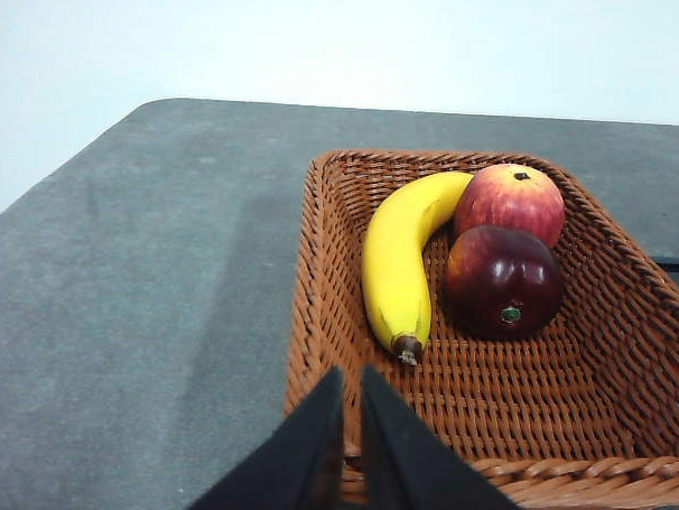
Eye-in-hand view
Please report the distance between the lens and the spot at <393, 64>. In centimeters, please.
roughly 66.3cm

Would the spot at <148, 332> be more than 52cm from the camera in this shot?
nope

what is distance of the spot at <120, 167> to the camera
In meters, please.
roughly 0.498m

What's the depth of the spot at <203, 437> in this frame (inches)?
roughly 9.5in

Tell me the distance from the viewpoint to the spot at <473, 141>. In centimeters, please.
roughly 60.5cm

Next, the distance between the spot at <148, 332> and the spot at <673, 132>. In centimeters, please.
roughly 68.8cm

